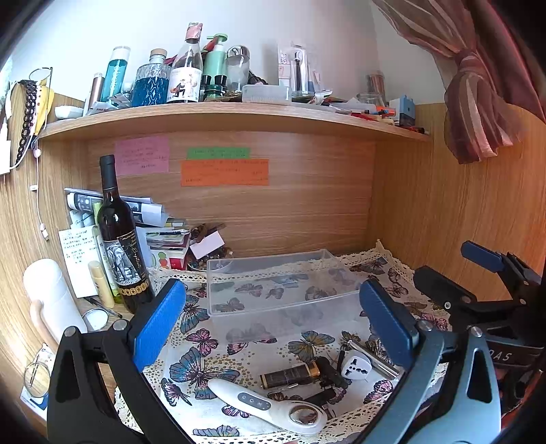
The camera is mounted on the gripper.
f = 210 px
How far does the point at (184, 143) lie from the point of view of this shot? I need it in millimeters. Roughly 420 mm from the viewpoint.
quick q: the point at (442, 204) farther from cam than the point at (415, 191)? Nope
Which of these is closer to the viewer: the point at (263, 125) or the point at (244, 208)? The point at (263, 125) sits closer.
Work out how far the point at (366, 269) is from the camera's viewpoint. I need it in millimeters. Its depth is about 502 mm.
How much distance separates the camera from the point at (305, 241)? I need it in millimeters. Roughly 576 mm.
